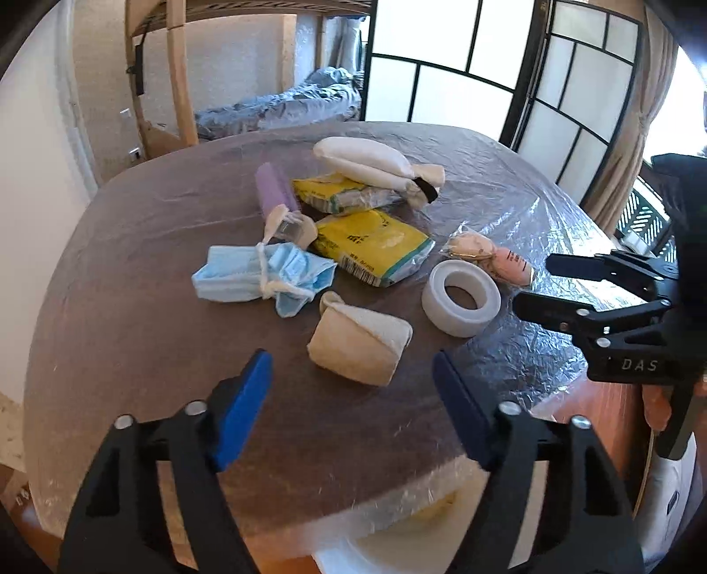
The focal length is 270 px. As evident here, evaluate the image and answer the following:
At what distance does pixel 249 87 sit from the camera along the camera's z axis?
6.722 feet

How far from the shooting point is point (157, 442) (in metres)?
0.056

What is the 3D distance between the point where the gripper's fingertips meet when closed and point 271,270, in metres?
0.059

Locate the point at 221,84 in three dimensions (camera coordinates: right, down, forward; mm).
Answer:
(-1221, -1933, 1816)

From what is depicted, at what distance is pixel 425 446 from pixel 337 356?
63mm

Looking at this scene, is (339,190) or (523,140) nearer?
(339,190)

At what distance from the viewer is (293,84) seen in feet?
7.469

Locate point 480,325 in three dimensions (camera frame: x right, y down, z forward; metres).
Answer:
(0.074, 0.021, 0.142)

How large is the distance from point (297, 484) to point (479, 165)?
0.388 metres

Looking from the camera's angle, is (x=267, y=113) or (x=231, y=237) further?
(x=267, y=113)

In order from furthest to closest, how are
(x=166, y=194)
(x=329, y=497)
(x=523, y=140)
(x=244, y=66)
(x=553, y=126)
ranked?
1. (x=244, y=66)
2. (x=523, y=140)
3. (x=553, y=126)
4. (x=166, y=194)
5. (x=329, y=497)

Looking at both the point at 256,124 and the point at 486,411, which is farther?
the point at 256,124

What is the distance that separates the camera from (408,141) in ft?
1.099

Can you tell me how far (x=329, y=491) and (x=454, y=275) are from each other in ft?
0.463

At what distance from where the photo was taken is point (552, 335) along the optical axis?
0.154 metres

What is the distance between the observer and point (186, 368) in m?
0.124

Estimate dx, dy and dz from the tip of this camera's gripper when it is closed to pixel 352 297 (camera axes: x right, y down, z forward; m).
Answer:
(0.002, -0.030, 0.032)

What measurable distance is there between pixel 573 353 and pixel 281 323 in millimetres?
204

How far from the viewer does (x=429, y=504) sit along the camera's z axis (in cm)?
9.3

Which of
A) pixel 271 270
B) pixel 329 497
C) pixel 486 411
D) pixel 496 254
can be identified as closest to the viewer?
pixel 486 411

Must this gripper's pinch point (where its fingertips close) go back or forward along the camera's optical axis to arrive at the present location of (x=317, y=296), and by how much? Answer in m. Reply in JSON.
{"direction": "forward", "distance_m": 0.031}

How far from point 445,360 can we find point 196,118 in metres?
2.369

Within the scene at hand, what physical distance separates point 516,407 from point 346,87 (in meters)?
2.684

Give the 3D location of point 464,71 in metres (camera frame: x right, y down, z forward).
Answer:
(0.480, -0.916, 0.796)

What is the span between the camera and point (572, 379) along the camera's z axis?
133mm

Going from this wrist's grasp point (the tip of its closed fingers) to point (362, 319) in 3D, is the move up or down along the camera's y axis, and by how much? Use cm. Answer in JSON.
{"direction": "up", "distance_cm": 2.2}

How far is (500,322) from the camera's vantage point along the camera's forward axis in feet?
0.521
